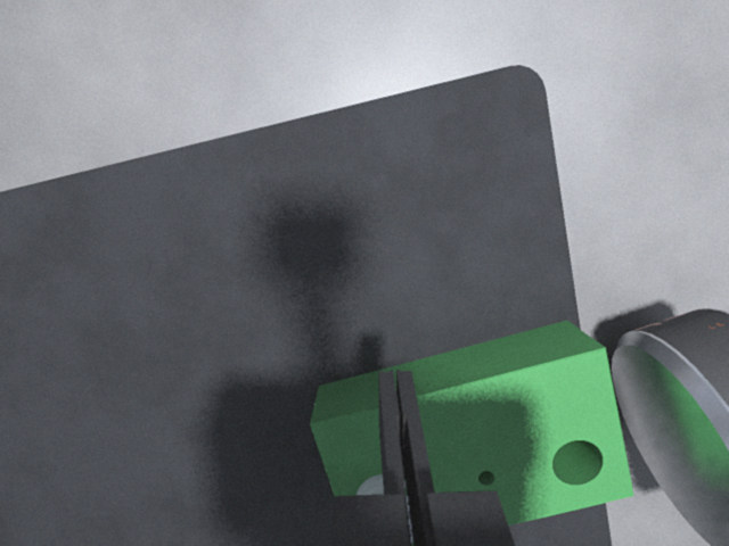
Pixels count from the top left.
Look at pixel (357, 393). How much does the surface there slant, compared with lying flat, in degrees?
90
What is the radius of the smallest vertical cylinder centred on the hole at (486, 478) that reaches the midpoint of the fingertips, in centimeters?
7
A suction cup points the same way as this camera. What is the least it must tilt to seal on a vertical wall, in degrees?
78
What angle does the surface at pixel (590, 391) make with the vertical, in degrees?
90
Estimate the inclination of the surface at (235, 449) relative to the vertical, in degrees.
90
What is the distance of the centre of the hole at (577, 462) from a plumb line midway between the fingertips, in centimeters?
9
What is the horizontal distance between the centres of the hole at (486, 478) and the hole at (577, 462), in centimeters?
4
